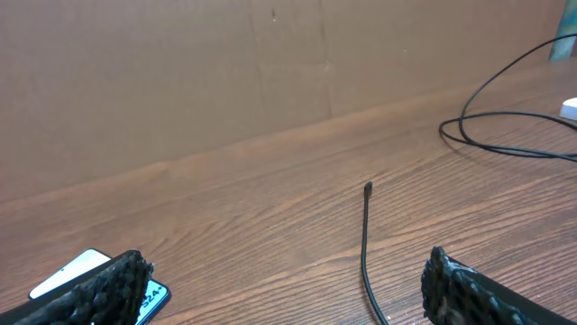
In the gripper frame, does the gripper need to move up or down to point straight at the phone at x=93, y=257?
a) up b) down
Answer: b
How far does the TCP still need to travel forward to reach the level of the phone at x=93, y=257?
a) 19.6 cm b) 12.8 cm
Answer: a
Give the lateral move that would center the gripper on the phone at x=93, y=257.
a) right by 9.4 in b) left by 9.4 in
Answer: b
